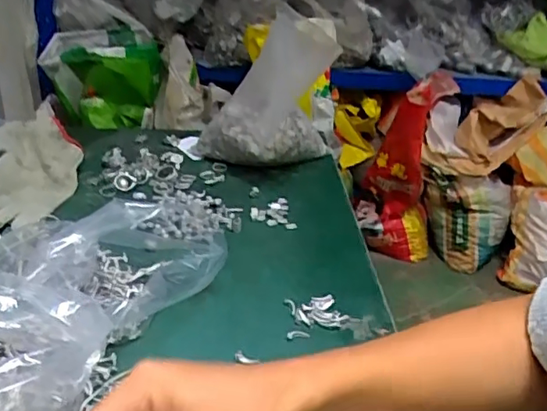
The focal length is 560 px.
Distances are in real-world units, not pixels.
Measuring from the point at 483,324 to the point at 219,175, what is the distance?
0.461 meters

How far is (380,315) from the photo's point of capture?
0.535 meters

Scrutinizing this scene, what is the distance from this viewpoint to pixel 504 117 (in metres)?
1.828

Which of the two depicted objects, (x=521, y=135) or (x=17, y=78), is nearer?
(x=17, y=78)

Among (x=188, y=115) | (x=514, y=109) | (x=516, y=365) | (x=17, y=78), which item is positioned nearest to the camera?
(x=516, y=365)

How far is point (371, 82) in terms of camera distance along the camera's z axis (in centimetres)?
209.6

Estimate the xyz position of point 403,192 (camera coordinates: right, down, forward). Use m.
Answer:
(0.433, -0.042, 1.869)

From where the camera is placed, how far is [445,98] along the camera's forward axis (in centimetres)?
187.1

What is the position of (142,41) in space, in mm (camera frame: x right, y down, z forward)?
(-410, -512, 1788)

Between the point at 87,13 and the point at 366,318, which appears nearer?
the point at 366,318

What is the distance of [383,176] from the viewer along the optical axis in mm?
1748

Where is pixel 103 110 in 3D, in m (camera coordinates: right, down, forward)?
(-0.494, -0.275, 1.661)

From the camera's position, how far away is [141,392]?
0.275 meters

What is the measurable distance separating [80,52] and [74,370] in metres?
1.391

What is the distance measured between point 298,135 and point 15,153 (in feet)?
1.180

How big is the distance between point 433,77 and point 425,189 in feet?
1.273

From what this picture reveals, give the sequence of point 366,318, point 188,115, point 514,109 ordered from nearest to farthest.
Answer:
point 366,318 → point 188,115 → point 514,109

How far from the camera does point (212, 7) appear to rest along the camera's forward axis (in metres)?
1.836

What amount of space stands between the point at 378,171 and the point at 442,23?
0.533 m

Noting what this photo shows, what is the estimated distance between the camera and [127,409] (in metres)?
0.274

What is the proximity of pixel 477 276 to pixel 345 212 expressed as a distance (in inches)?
59.04

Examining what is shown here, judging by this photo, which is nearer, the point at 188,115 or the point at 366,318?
the point at 366,318

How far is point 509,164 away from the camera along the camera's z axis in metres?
1.831
